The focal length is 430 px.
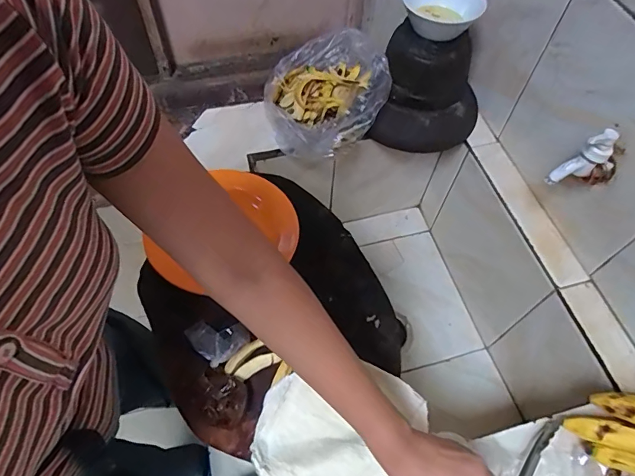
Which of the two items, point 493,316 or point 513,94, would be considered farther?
point 493,316

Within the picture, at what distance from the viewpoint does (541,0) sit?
62.7cm

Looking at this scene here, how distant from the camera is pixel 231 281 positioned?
36.6 centimetres

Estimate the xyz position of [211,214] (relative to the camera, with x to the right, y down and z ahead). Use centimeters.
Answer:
(-8.3, -1.9, 34.1)

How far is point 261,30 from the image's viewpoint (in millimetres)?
1287

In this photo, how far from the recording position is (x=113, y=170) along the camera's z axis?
27.4 centimetres

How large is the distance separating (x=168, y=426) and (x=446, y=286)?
0.827 metres

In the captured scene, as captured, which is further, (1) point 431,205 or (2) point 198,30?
(2) point 198,30

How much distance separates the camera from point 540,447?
50.4 cm

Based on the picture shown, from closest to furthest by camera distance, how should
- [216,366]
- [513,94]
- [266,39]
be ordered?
[216,366], [513,94], [266,39]

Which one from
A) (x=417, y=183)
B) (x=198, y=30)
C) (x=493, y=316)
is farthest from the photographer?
(x=198, y=30)

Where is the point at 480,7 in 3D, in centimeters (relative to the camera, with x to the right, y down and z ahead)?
(24.8, -35.0, 66.0)

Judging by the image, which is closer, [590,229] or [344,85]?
[590,229]

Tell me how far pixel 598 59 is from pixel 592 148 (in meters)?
0.130

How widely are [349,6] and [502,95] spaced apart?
0.629 meters

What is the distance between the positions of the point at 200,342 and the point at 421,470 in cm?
28.4

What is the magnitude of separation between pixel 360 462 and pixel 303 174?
1.703 ft

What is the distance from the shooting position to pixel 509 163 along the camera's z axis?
2.557 feet

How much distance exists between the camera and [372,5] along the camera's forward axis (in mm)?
1167

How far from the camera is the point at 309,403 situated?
0.533m

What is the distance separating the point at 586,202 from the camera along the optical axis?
0.656 meters

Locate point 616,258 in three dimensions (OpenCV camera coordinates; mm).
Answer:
(424, 30, 615)

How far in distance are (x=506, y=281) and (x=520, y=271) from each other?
0.179 feet
